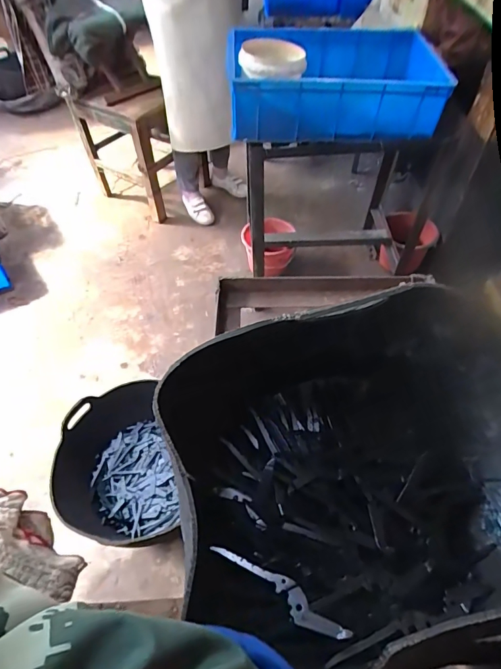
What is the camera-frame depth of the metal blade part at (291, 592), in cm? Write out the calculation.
Edge pixels: (210, 547), (352, 636)
Real span across the view ~ 16.3 cm
Span in pixels = sqrt((352 - 210)**2 + (636 - 547)**2) = 168 px
Focal length ~ 410 px
Depth = focal length * real span / span in pixels = 410 * 16.3 / 168 = 39.8 cm
